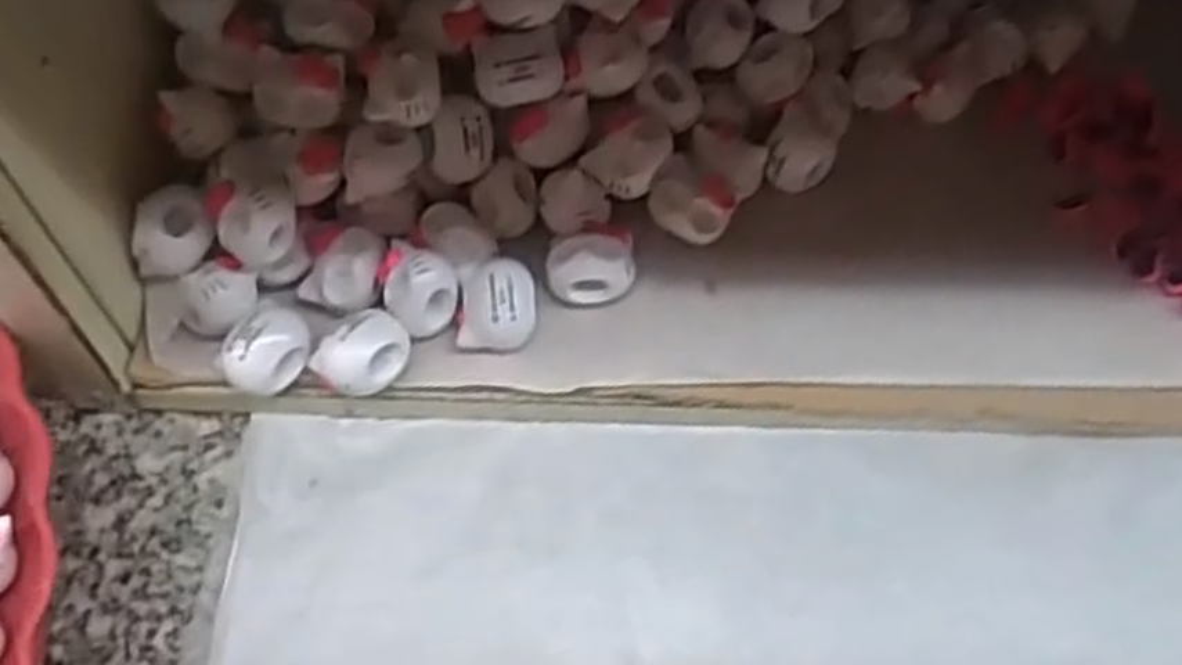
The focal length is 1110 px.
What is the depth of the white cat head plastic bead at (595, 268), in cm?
32.7
